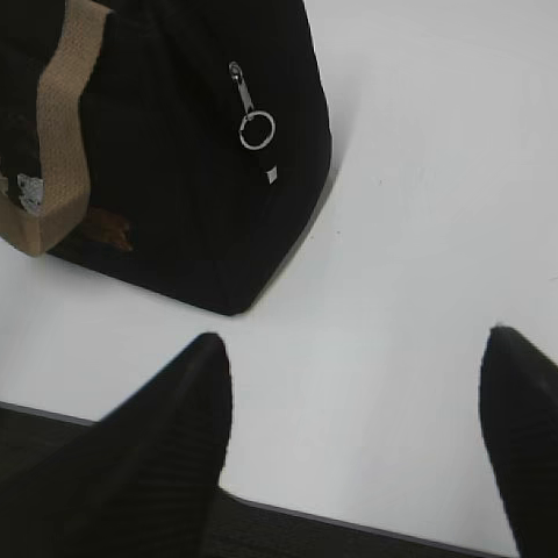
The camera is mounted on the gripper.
Input: What's the spacing between the jaw tips and the tan strap?
Output: 12.5 inches
Input: What left/right and up/down correction puts the bag at (161, 134) dead ahead of the jaws?
Output: 4.1 inches to the left, 0.2 inches up
Input: How much more forward travel do the fingers need to be level with the bag at (161, 134)?
Output: 8.7 inches
